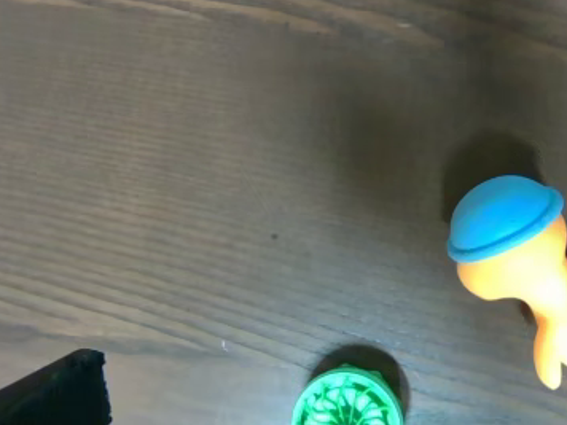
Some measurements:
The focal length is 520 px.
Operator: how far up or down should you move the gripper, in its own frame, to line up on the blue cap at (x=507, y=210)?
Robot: Down: 27 mm.
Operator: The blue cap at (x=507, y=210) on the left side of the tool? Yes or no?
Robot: No.
